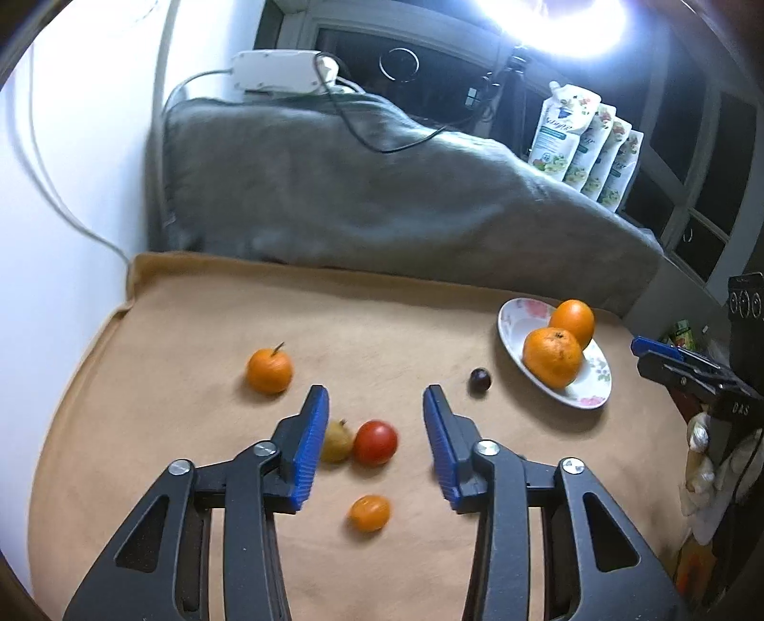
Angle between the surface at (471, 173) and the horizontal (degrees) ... 73 deg
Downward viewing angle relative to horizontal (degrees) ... 39 deg
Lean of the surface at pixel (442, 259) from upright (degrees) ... 7 deg
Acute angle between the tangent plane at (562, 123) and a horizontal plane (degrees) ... 74 deg
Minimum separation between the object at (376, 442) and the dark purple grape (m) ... 0.10 m
